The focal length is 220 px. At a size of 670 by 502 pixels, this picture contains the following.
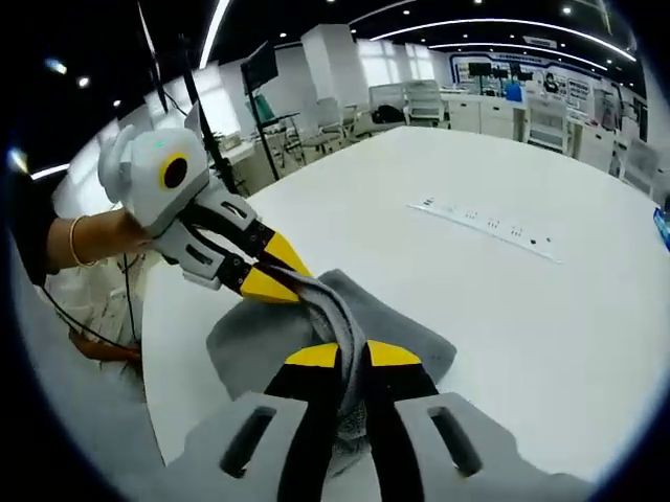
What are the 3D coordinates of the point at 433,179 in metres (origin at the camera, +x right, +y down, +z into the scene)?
(0.188, -0.142, 0.444)

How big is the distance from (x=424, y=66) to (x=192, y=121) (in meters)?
6.497

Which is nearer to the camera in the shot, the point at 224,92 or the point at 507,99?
the point at 507,99

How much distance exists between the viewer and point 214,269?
0.144m

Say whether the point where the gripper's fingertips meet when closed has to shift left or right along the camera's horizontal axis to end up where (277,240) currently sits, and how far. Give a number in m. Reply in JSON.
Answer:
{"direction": "left", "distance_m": 0.069}

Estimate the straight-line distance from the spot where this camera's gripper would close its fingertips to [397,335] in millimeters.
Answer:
70

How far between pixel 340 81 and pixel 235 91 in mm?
2045

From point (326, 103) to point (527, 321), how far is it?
355.8 centimetres

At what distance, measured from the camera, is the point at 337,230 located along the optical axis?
1.223ft

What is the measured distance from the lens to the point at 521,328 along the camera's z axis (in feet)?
0.537

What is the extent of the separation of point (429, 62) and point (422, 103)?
434.4 cm

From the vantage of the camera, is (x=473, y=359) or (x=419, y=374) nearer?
(x=419, y=374)

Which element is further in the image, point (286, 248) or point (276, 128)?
point (276, 128)

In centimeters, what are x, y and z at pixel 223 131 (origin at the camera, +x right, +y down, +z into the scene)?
(-234.1, -213.7, 330.1)

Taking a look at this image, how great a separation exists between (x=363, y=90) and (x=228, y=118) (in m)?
2.673

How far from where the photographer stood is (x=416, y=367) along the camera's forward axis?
79 mm

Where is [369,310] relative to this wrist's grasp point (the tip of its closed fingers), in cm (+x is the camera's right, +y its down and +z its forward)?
(1.0, 1.0, 8.5)

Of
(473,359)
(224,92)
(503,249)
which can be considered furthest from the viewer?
(224,92)

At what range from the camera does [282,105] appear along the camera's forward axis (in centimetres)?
364.4

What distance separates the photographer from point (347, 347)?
0.347 ft

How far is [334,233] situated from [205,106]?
4445 millimetres

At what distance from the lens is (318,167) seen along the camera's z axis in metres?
0.674

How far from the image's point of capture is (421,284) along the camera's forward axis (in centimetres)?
24.7

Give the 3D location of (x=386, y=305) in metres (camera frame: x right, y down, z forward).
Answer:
(0.039, 0.062, 0.215)

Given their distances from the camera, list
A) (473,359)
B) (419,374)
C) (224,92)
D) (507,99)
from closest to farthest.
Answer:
(419,374)
(473,359)
(507,99)
(224,92)

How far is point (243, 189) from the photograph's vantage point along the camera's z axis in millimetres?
3062

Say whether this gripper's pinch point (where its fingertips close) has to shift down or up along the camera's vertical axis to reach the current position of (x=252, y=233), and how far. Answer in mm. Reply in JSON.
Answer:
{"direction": "up", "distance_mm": 64}
